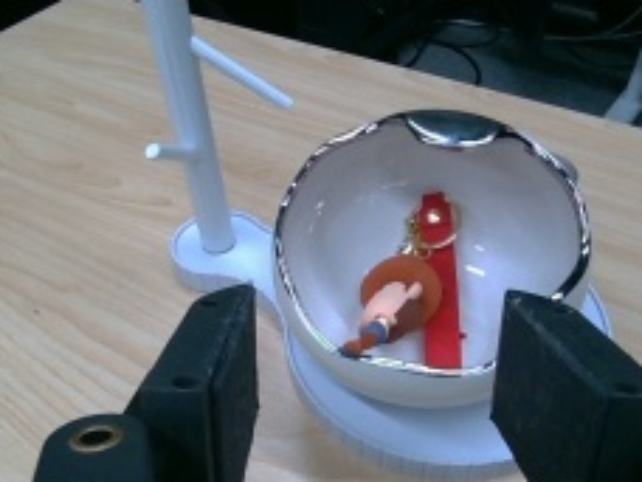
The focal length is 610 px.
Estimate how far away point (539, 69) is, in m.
1.68
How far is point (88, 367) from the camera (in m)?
0.33
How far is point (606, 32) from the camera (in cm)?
171.4
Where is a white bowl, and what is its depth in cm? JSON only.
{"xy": [356, 178], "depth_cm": 30.8}
